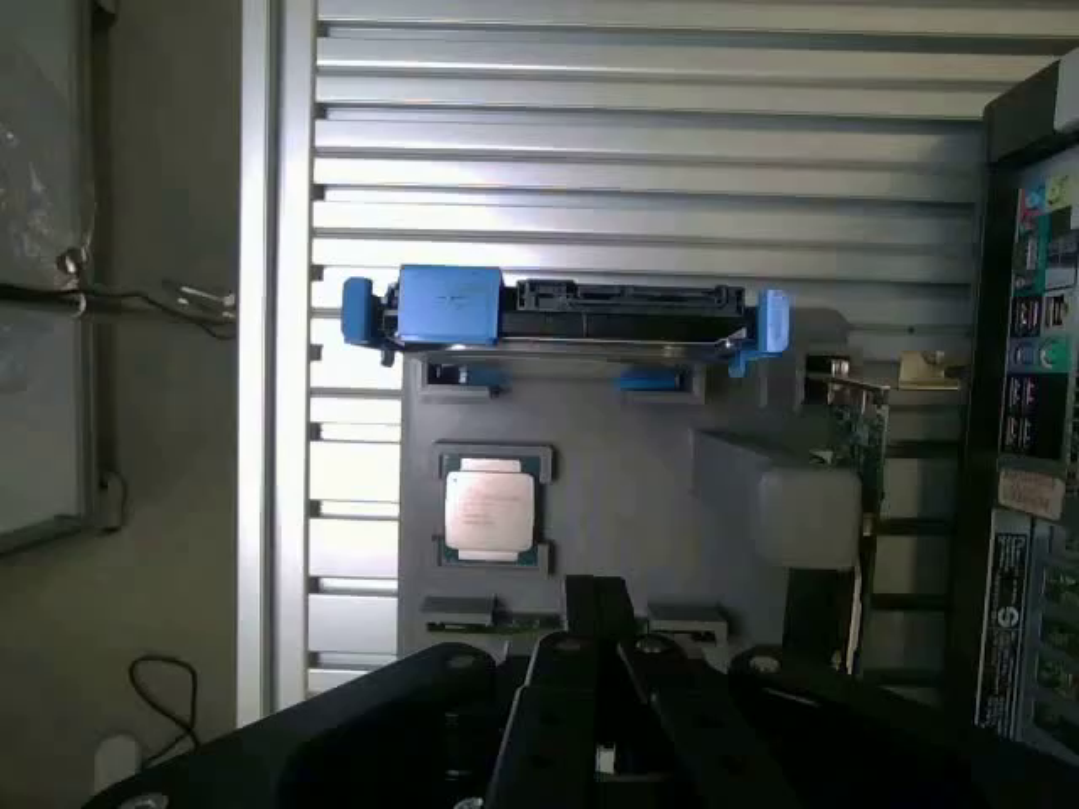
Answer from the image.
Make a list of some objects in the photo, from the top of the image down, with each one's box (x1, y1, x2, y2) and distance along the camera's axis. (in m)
green circuit board: [829, 379, 888, 521]; 0.255 m
black cable: [128, 654, 202, 769]; 1.233 m

